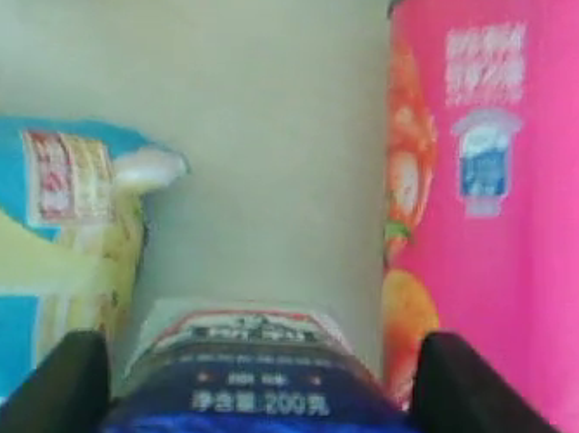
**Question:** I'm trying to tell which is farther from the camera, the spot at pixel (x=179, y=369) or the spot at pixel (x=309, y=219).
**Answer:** the spot at pixel (x=309, y=219)

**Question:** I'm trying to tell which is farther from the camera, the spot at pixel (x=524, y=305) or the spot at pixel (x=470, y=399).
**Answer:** the spot at pixel (x=524, y=305)

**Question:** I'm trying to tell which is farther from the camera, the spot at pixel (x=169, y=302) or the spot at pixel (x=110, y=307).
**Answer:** the spot at pixel (x=169, y=302)

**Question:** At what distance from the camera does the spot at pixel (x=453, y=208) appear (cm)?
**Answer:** ~19.0 centimeters

